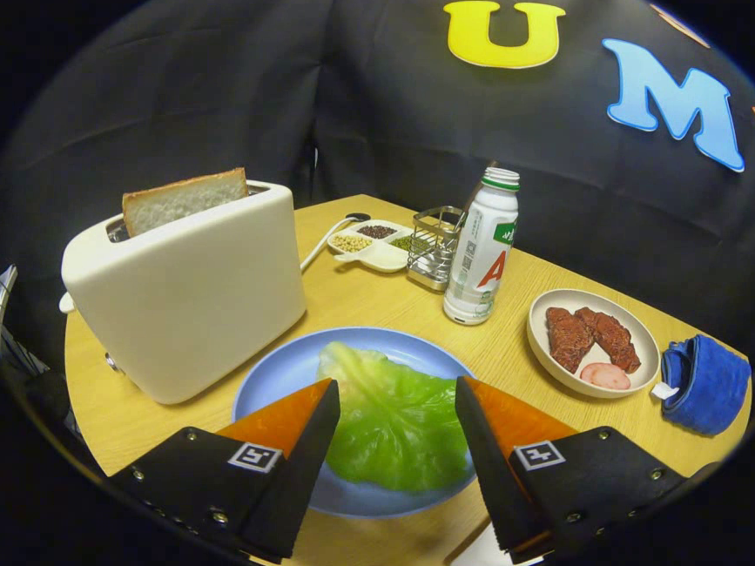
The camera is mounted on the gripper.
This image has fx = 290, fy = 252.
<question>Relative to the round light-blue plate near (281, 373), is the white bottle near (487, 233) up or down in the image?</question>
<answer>Up.</answer>
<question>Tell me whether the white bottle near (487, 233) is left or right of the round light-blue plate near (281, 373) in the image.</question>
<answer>Right.</answer>
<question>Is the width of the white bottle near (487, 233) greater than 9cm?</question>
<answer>No.</answer>
